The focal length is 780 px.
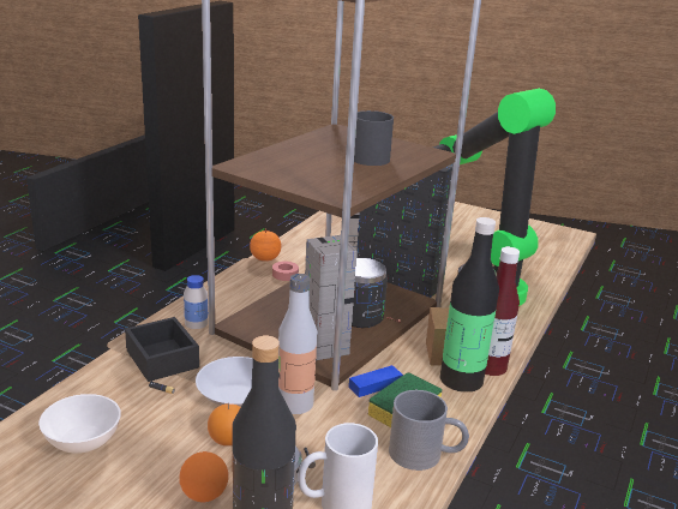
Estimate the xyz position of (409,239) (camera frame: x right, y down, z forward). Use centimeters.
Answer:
(14.5, -3.1, 159.3)

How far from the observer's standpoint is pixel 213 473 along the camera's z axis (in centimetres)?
102.3

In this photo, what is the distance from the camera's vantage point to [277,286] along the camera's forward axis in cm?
162.9

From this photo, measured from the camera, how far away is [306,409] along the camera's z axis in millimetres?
1244

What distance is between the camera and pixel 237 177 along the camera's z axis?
4.187 ft

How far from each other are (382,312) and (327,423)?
309 millimetres

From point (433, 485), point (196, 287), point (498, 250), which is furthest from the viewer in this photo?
point (498, 250)

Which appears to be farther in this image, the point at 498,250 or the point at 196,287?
the point at 498,250

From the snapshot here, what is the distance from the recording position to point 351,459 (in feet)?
3.245

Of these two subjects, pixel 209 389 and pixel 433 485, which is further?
pixel 209 389

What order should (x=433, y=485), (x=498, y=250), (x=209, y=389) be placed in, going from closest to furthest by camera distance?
(x=433, y=485) < (x=209, y=389) < (x=498, y=250)

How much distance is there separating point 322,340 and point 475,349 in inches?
10.31

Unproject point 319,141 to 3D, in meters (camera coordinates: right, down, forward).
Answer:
(-0.036, -0.215, 1.472)

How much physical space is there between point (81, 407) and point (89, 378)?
11.7 centimetres

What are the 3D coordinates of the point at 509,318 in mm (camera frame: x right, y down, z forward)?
(290, 110, 1325)

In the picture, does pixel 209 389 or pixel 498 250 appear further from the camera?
pixel 498 250

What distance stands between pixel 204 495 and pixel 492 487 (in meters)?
1.642

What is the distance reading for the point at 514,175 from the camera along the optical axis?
1.509 meters

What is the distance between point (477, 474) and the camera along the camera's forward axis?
2513 mm

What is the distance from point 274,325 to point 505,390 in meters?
0.438

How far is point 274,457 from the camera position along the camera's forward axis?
0.895 metres

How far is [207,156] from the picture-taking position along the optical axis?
1.292m

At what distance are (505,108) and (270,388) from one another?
82.7cm
